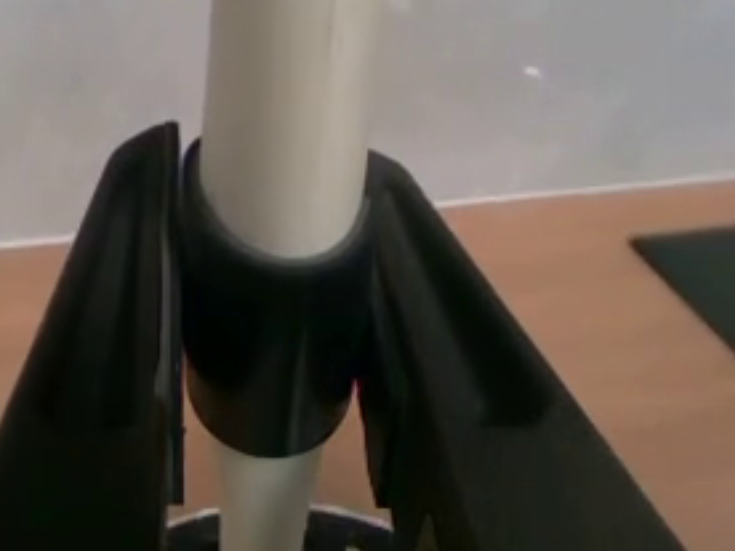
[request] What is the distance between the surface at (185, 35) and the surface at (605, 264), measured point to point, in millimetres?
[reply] 366
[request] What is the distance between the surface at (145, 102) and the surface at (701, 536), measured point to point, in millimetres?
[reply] 447
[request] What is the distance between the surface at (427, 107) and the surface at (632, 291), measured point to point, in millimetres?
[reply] 210
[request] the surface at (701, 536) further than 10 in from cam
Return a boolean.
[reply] true
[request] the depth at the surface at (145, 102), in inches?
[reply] 24.5
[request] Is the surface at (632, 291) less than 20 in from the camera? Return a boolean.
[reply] false
